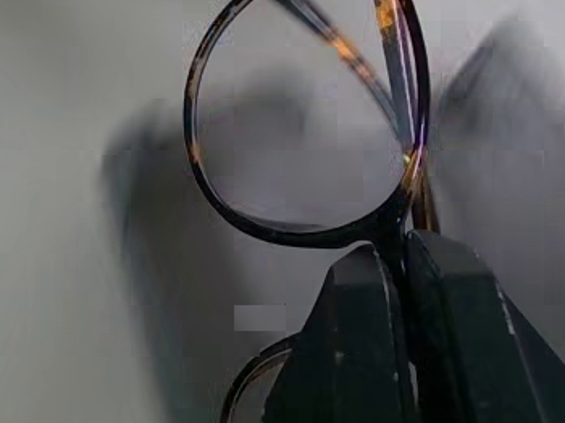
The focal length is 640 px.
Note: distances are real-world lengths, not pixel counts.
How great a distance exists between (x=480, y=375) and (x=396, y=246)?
35 mm

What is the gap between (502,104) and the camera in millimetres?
199

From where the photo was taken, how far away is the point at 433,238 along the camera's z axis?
8.8cm

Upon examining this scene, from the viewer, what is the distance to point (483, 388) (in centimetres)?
6.0

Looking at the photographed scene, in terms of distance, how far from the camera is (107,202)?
16.8cm

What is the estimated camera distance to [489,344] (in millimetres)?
65

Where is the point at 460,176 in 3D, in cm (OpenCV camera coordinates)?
(5.2, -1.0, 18.3)

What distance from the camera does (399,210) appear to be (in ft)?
0.33

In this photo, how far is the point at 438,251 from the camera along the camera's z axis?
0.271 ft

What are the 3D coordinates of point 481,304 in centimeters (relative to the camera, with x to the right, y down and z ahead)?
(2.2, 1.0, 7.0)

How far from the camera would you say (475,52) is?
210mm

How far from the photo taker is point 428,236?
3.49 inches

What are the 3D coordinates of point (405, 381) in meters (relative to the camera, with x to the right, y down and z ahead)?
(0.013, 0.017, 0.064)
